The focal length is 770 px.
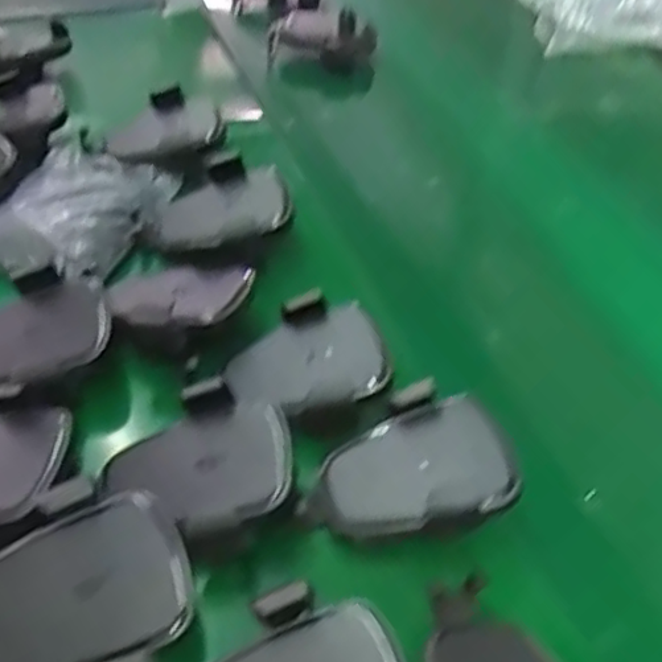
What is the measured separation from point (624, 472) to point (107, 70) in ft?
2.078

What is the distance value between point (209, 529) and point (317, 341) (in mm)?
140

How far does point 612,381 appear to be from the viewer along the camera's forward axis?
56.5 centimetres

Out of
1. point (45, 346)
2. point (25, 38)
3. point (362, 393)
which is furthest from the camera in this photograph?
point (25, 38)

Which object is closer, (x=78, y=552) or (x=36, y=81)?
(x=78, y=552)

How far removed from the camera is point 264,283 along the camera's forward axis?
20.07 inches

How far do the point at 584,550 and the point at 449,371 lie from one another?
170mm

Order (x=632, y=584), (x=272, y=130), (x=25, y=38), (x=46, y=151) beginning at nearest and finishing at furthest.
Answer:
(x=632, y=584), (x=46, y=151), (x=272, y=130), (x=25, y=38)

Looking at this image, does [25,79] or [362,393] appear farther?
[25,79]

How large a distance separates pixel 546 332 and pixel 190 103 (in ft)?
1.188

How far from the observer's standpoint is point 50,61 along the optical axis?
2.477 feet

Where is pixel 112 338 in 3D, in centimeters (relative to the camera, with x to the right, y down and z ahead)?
(-13.2, 0.5, 47.1)

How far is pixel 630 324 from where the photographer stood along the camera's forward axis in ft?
1.839

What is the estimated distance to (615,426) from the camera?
22.35 inches

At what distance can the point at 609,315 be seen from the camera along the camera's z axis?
0.560 meters

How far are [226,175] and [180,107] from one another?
120 millimetres

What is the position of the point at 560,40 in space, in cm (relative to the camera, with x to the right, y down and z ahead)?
(26.4, -33.3, 89.1)

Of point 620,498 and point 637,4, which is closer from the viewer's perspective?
point 620,498

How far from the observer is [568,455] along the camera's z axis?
57.5cm

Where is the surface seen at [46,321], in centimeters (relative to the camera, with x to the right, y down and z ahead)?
(-18.3, -0.6, 50.1)

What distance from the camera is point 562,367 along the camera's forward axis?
56.6cm

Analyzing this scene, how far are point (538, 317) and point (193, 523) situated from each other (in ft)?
1.018

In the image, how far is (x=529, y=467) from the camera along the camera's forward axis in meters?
0.576
